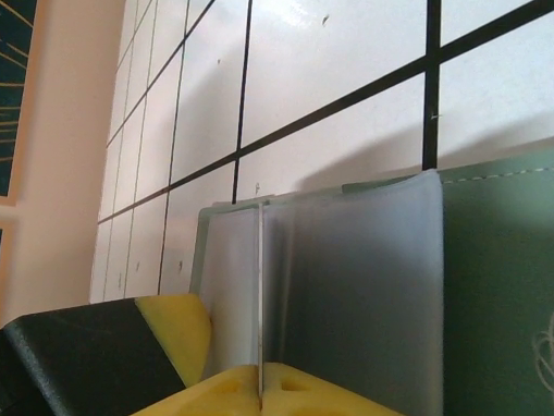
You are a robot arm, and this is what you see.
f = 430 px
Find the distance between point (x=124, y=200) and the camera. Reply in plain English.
Close to 39.4 centimetres.
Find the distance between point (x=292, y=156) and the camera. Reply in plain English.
Close to 14.6 centimetres.
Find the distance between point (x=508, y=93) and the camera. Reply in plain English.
Close to 8.2 centimetres.
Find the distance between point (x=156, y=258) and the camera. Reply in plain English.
Close to 27.4 centimetres.
